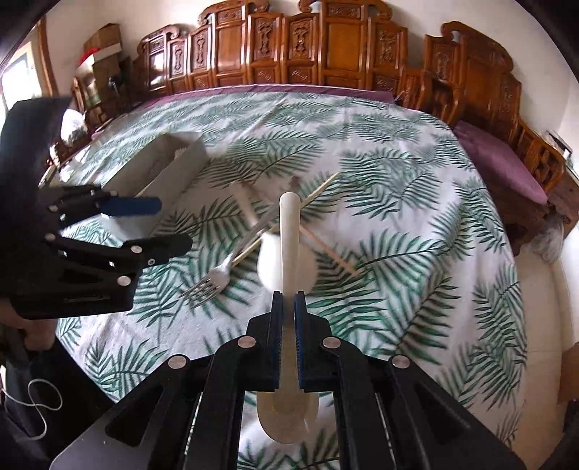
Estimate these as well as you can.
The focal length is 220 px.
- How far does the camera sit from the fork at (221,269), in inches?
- about 8.9 inches
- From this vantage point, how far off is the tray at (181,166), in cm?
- about 28.7 centimetres
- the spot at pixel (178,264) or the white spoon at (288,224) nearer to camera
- the white spoon at (288,224)
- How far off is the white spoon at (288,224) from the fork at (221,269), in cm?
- about 11.6 centimetres
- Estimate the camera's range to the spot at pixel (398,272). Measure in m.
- about 0.213 metres
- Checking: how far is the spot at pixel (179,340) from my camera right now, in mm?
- about 180 millimetres
